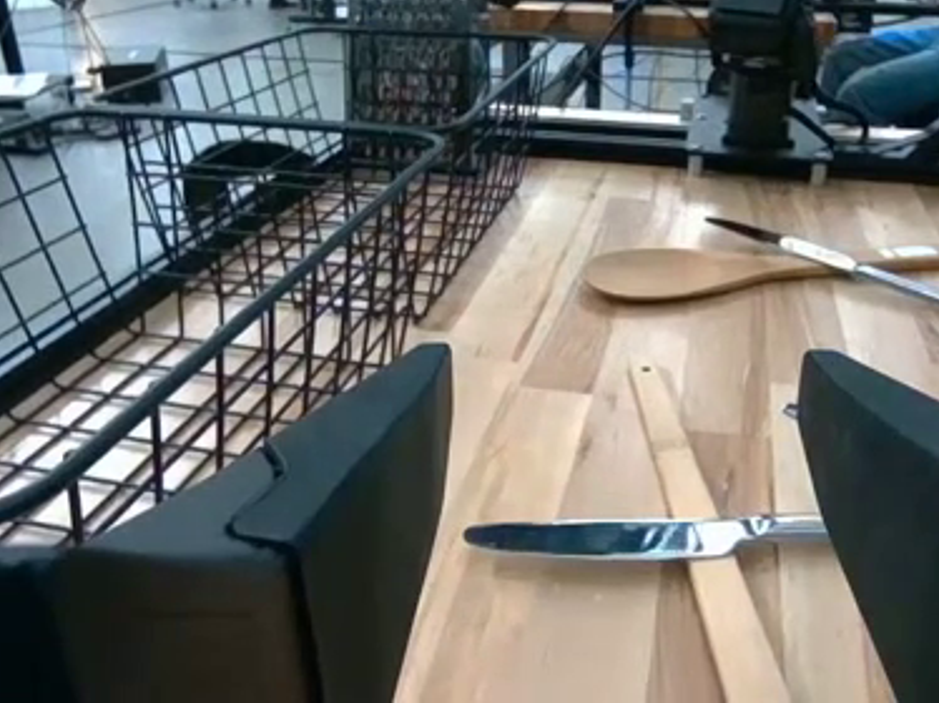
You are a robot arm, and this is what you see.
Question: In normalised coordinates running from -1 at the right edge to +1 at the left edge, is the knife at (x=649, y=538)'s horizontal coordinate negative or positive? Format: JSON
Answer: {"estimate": "negative"}

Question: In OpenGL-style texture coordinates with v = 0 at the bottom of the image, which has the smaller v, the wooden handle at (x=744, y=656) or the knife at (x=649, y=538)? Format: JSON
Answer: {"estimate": "the wooden handle"}

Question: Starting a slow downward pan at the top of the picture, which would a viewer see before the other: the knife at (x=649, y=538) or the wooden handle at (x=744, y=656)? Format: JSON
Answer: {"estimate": "the knife"}

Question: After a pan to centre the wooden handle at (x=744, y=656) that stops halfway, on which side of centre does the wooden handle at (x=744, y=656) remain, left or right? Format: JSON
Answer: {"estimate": "right"}

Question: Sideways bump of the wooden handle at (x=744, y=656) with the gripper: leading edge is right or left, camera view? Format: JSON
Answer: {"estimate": "right"}

